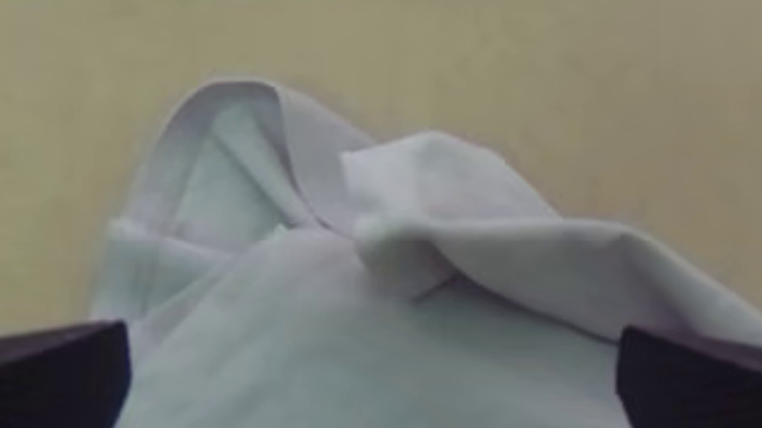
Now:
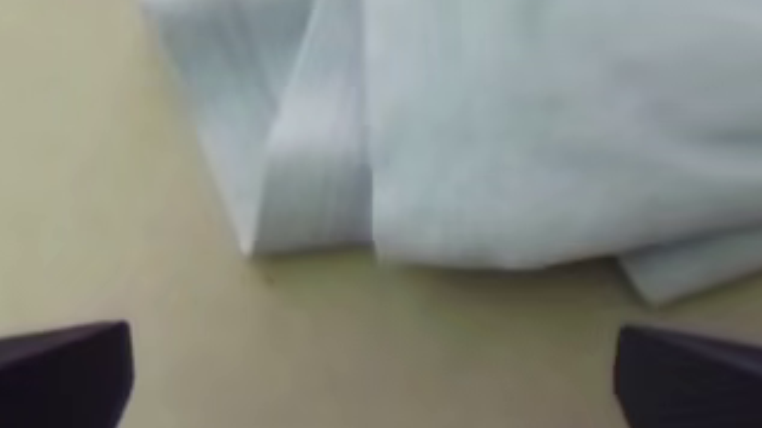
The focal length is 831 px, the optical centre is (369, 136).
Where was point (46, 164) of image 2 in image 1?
hidden
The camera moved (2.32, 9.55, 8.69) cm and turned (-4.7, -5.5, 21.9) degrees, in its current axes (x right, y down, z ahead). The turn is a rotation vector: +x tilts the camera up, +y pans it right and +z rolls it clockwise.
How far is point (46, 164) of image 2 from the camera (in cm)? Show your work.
Match in image 1: hidden, so can't triangulate
Depth ≈ 18.9 cm
